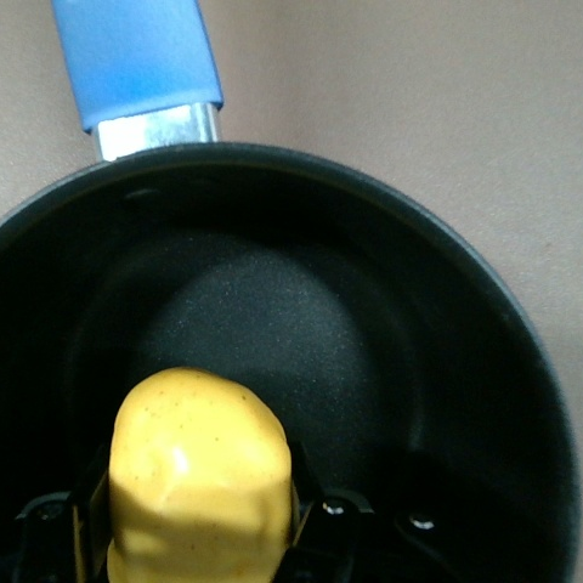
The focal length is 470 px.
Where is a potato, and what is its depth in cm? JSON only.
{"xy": [199, 458], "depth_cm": 13.2}
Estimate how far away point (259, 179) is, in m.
0.115
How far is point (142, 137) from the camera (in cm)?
11.7
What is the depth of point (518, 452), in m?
0.120
